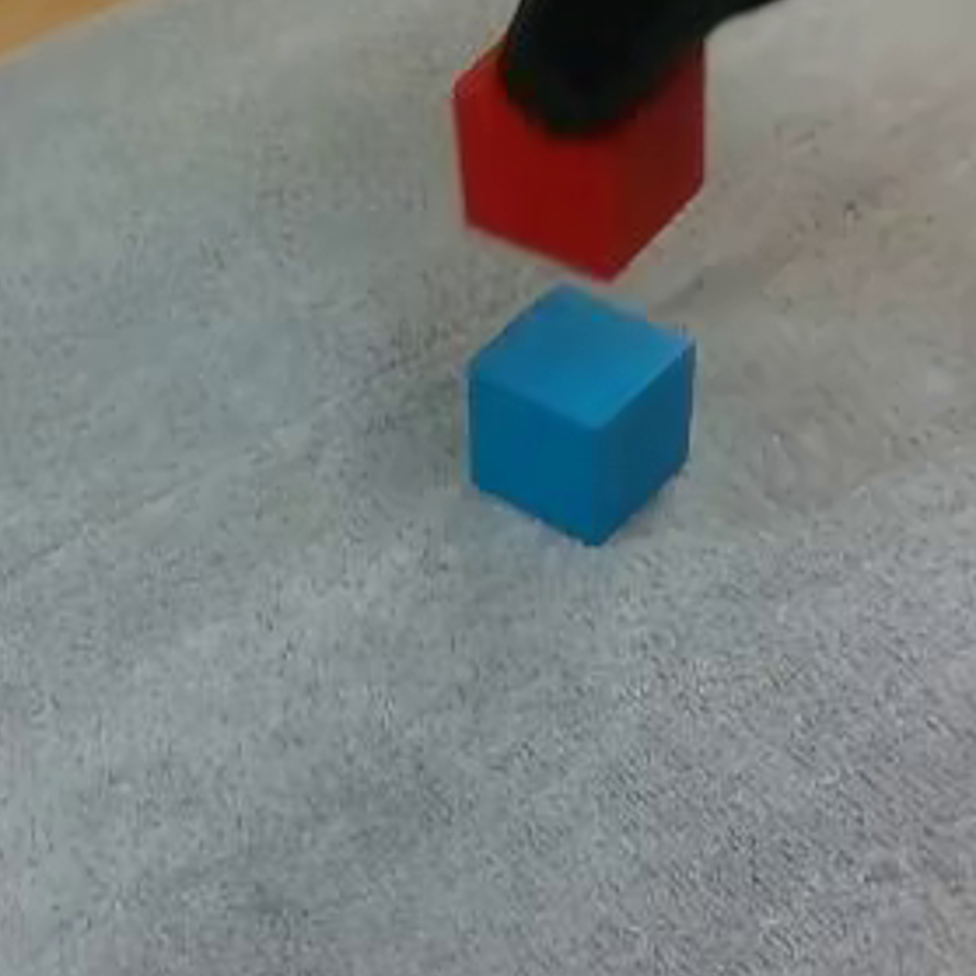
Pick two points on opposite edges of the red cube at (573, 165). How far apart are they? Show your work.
Real size ≈ 5.3 cm
Edges: (461, 167), (705, 163)
Size in pixels = √((705 - 461)² + (167 - 163)²) = 244 px
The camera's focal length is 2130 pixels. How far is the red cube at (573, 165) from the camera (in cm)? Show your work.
Depth = focal length · real size / size in pixels = 2130 · 5.3 / 244 = 46.3 cm
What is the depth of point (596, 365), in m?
0.471
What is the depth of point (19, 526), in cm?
51.5
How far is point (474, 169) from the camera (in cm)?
44.6
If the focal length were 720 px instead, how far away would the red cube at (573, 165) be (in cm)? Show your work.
Depth = focal length · real size / size in pixels = 720 · 5.3 / 244 = 15.6 cm
